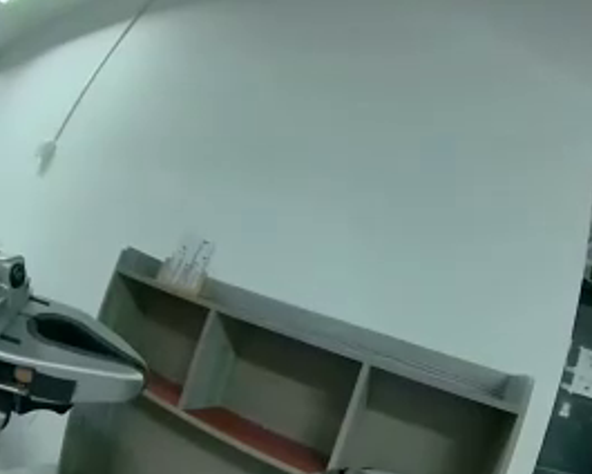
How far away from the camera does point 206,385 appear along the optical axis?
650 millimetres

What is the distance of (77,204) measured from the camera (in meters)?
1.202

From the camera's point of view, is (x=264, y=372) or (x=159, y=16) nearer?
(x=264, y=372)

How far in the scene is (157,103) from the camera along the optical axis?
1.228 meters

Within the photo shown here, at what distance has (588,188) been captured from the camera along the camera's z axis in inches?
24.01

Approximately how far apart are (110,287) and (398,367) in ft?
2.244

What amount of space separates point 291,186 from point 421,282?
0.401 meters

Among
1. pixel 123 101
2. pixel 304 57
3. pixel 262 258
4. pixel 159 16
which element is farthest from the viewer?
pixel 159 16

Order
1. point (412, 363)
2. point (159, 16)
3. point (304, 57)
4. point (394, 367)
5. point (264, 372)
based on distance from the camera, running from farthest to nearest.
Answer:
point (159, 16), point (304, 57), point (264, 372), point (412, 363), point (394, 367)

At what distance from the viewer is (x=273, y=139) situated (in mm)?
947

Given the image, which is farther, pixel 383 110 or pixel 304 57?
pixel 304 57

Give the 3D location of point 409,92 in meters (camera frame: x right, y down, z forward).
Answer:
(0.289, -0.391, 0.859)

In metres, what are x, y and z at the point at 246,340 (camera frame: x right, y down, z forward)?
(-0.115, 0.231, 0.741)

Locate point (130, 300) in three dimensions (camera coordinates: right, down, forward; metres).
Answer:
(-0.427, 0.150, 0.833)

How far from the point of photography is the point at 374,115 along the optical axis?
2.844ft

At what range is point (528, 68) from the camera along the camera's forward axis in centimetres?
77.8

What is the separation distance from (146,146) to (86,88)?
78.1cm

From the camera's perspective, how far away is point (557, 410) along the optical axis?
229.4 centimetres

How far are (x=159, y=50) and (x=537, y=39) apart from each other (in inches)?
55.28

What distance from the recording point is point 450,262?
2.162ft

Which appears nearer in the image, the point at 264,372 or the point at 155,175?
the point at 264,372

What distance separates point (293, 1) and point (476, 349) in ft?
4.385

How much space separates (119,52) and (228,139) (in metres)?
1.071
